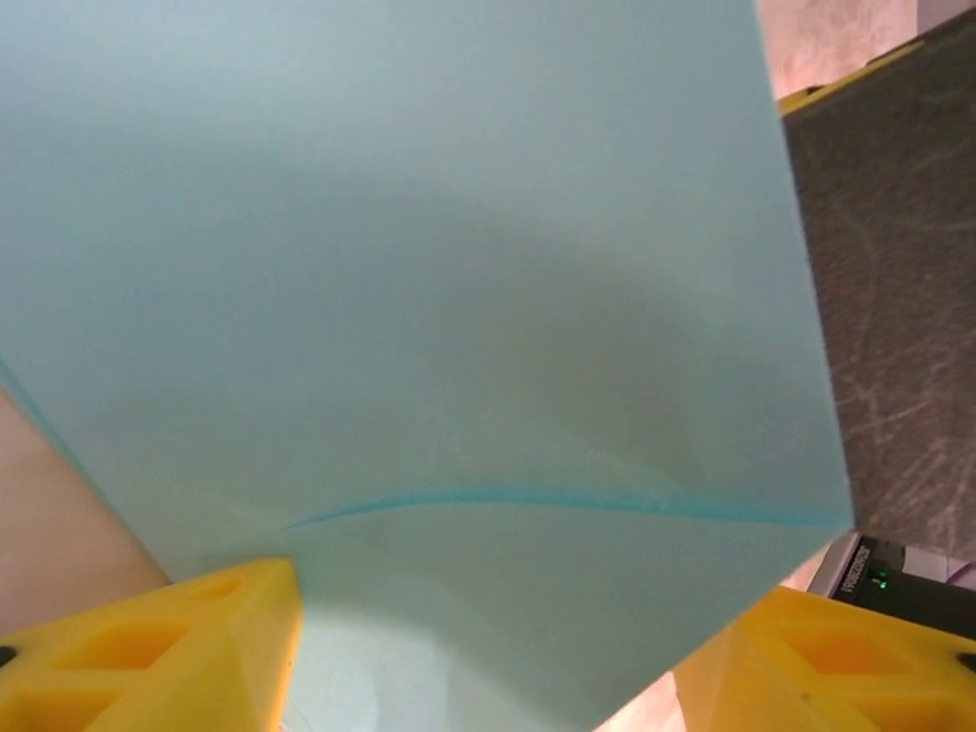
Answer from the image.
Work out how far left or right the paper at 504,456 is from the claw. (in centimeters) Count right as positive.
+0.3
